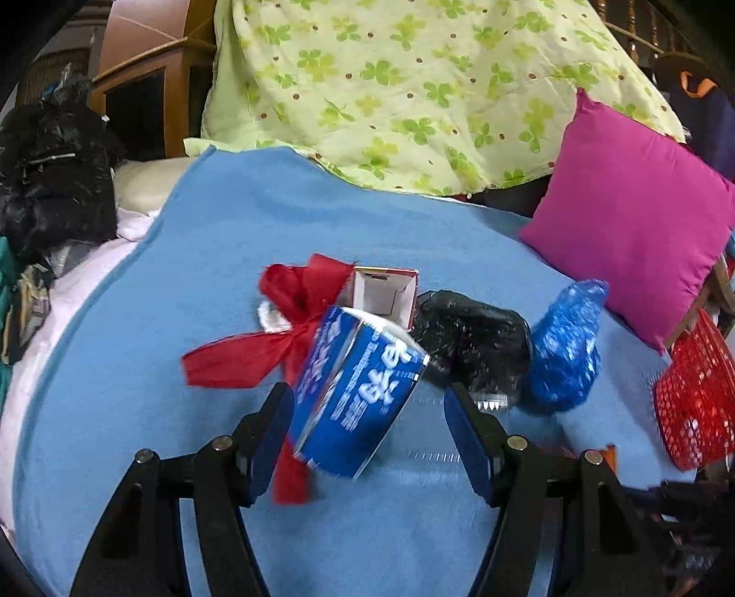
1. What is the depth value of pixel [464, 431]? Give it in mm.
90 millimetres
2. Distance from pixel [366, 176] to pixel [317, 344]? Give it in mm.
617 millimetres
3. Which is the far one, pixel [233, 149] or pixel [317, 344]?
Pixel [233, 149]
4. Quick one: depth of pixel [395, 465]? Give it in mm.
169 millimetres
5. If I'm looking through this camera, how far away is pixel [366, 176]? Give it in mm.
659 millimetres
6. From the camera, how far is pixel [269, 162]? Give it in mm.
457 millimetres
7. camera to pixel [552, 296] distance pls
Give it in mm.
346 millimetres
